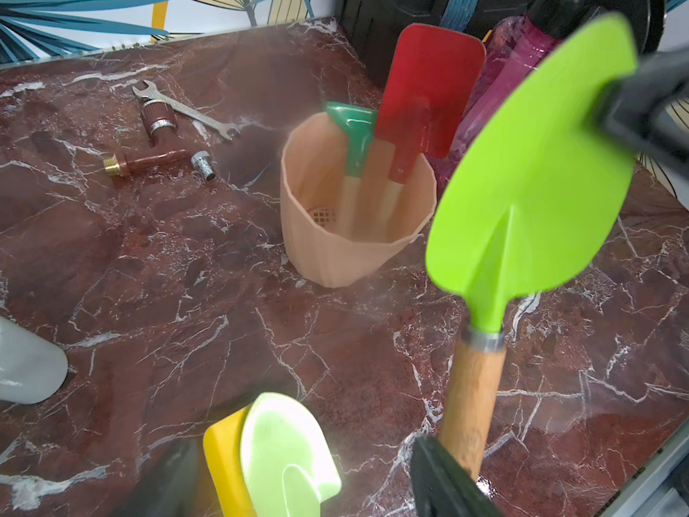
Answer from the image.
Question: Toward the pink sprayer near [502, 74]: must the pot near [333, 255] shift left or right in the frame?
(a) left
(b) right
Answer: b

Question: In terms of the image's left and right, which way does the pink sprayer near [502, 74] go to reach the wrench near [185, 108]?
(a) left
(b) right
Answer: a

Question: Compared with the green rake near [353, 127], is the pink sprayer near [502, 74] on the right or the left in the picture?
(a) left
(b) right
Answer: b

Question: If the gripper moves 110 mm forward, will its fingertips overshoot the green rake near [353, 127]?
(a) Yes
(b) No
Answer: b

